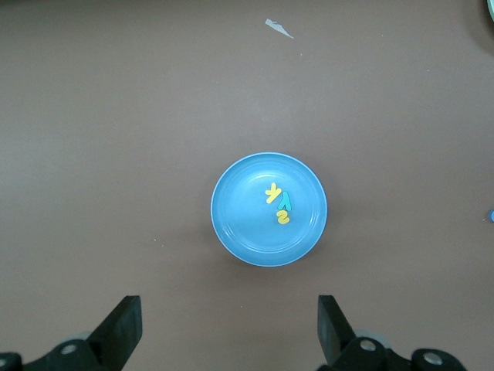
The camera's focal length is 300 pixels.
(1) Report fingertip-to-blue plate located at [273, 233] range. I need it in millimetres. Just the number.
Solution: 369
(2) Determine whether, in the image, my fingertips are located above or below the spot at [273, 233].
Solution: below
